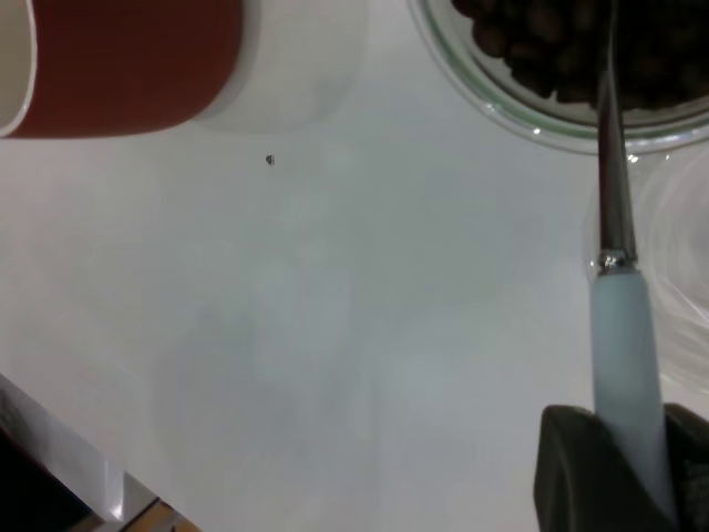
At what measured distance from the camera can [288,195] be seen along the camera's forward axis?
28.1cm

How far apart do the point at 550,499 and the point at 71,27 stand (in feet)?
0.600

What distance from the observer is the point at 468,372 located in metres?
0.259

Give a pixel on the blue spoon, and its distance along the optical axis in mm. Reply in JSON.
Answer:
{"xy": [615, 288], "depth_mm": 109}

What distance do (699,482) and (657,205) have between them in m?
0.114

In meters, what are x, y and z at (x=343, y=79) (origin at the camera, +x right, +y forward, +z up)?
(-0.002, 0.247, 0.071)

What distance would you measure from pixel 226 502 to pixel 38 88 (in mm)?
257

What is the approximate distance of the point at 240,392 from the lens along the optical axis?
0.343 m

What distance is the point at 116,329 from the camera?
1.277 ft

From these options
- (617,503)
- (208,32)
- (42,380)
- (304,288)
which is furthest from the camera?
(42,380)

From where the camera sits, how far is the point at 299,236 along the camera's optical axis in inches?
11.23

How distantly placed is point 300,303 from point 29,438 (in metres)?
1.116

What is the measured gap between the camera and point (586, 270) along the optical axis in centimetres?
22.0

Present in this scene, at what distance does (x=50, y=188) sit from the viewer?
1.251ft

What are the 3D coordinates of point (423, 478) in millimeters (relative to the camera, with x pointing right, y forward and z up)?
(32, 290, -89)

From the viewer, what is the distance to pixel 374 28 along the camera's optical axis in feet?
0.766

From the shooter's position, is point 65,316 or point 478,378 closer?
point 478,378

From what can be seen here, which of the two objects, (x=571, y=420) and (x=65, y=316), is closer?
(x=571, y=420)

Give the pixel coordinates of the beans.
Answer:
[554,45]
